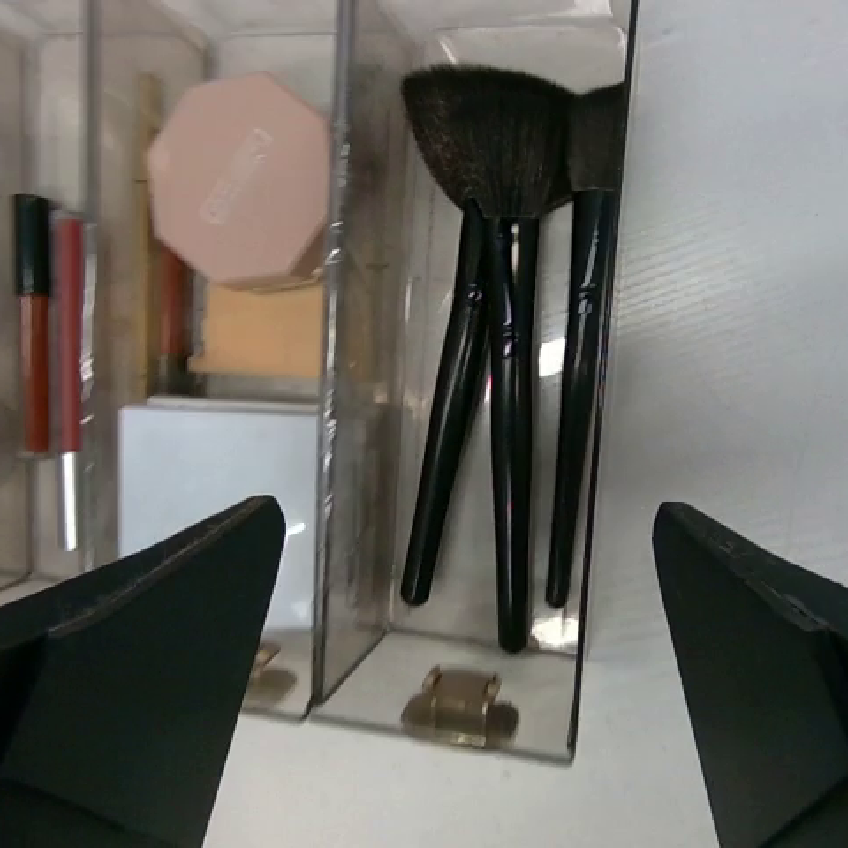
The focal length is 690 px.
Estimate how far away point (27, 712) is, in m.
0.070
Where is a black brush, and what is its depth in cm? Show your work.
Pixel: (596, 136)
Edge pixels: (567, 602), (599, 89)
Size in pixels = sqrt((599 - 567)^2 + (602 - 89)^2) = 514 px
Actual size: about 17.7 cm
Distance = focal length * actual size / size in pixels = 690 * 17.7 / 514 = 23.8 cm
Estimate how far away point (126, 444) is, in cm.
22.0
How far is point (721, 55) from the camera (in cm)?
22.5
